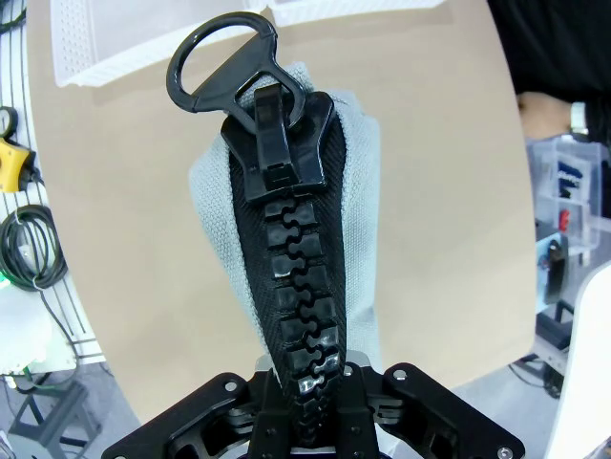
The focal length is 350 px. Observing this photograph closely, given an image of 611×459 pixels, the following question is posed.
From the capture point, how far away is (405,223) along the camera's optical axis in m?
0.382

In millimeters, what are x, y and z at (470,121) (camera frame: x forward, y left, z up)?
(365, -195, 135)

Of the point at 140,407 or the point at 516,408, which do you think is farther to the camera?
the point at 516,408

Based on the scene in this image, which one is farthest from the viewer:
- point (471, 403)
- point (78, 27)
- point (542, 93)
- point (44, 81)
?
point (471, 403)

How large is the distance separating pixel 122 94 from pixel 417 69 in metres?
0.332

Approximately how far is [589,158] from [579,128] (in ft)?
4.426

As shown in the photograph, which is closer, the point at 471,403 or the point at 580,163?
the point at 580,163

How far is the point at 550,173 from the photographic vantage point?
4.155 ft

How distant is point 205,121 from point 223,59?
0.071m

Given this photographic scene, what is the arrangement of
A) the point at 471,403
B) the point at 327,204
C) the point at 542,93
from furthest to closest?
1. the point at 471,403
2. the point at 542,93
3. the point at 327,204

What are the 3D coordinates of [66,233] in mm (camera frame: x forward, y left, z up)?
(350, 289, 3)

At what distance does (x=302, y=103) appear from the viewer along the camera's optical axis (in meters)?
0.090

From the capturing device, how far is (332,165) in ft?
0.293

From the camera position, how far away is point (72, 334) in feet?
1.662

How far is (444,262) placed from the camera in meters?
0.397

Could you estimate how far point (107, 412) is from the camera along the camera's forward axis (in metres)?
1.344

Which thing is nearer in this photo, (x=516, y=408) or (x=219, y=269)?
(x=219, y=269)

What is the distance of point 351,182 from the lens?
9.2 cm

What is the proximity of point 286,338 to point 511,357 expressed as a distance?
50.2cm

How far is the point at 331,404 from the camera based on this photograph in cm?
8.8

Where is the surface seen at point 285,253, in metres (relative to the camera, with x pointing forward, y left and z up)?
(0.084, 0.005, -0.004)

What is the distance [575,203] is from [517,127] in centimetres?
138.9

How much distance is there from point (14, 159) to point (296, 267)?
569 mm
